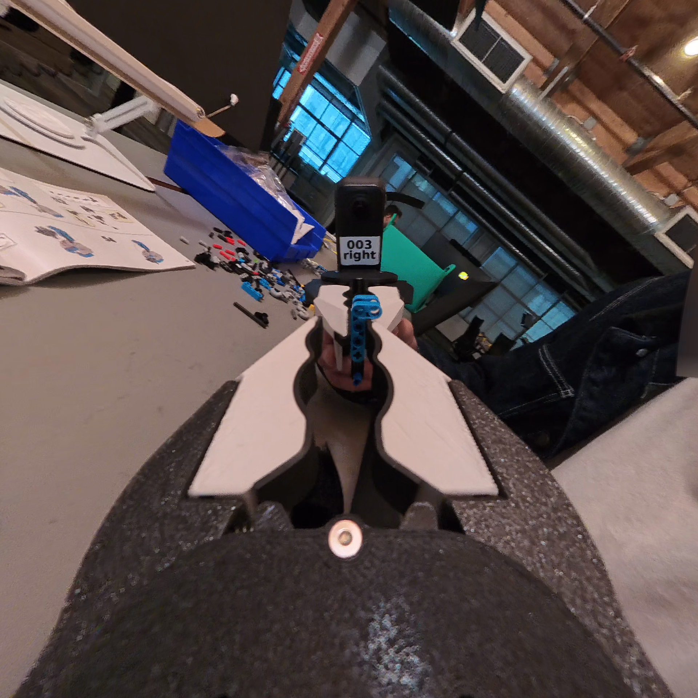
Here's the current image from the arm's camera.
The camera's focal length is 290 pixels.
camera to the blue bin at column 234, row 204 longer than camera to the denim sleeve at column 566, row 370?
yes
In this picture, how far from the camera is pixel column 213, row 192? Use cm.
55.1 cm
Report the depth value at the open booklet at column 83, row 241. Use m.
0.244 m
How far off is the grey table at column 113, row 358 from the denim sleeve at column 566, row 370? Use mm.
427 mm
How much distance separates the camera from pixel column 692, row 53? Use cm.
219.6 cm
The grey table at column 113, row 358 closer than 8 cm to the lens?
no
